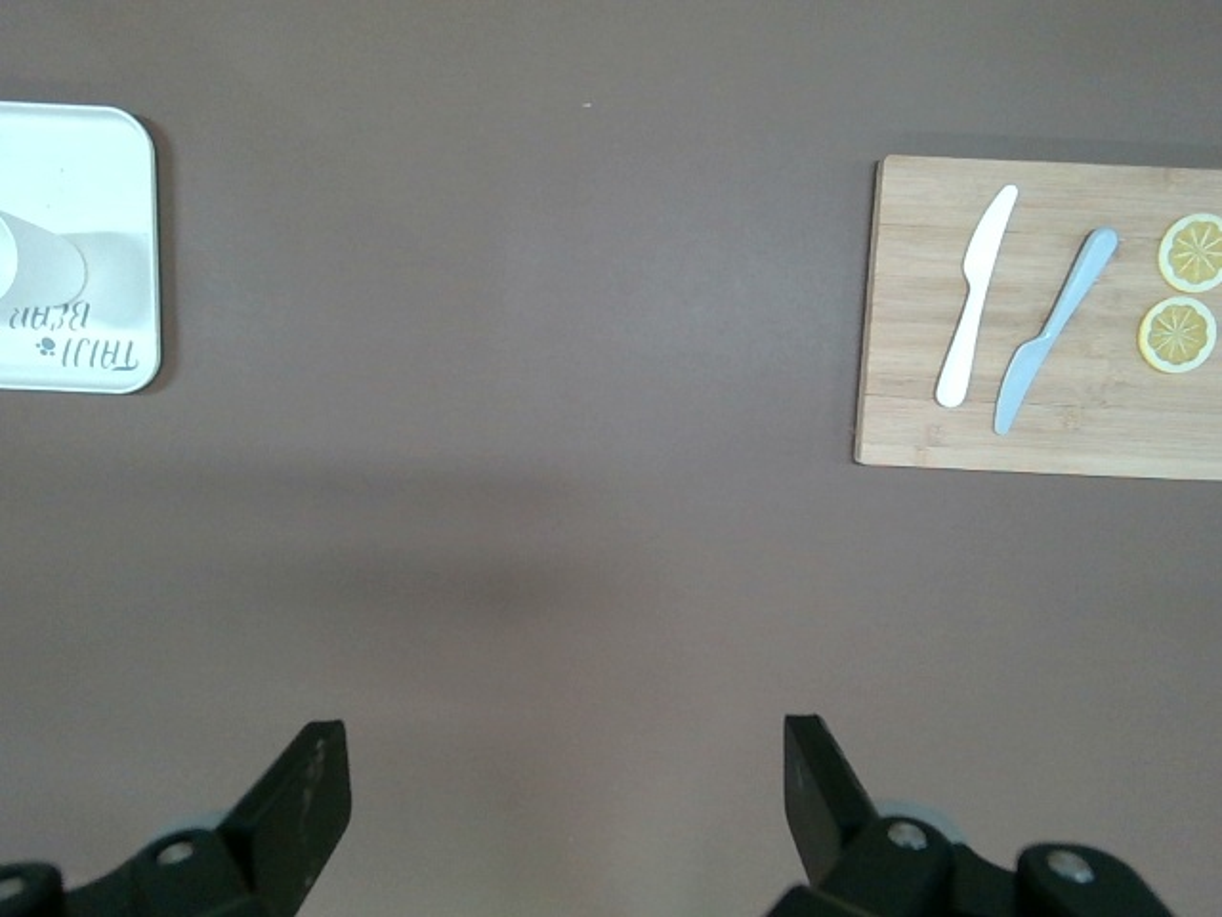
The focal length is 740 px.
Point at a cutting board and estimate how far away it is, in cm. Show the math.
Location: (1100, 411)
Edge pixels: (1037, 470), (1051, 163)
Size in pixels = √((1051 − 1037)² + (470 − 163)²) = 307 px
True size ≈ 23.7 cm
Depth = focal length × true size ÷ size in pixels = 740 × 23.7 ÷ 307 = 57.1 cm
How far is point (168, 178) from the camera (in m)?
0.581
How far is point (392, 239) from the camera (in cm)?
58.4
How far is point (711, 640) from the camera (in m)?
0.617
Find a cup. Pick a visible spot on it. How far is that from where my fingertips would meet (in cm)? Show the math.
Where the fingertips would meet: at (566, 730), depth ≈ 16.4 cm
Cup: at (41, 262), depth ≈ 56.9 cm
Ahead = object depth − fingertip depth = 56.9 − 16.4 = 40.5 cm
Right of the fingertips ≈ -43.6 cm
Down from the fingertips ≈ -21.4 cm
Total distance = √(ahead² + right² + down²) = √(40.5² + (-43.6)² + (-21.4)²) = 63.2 cm
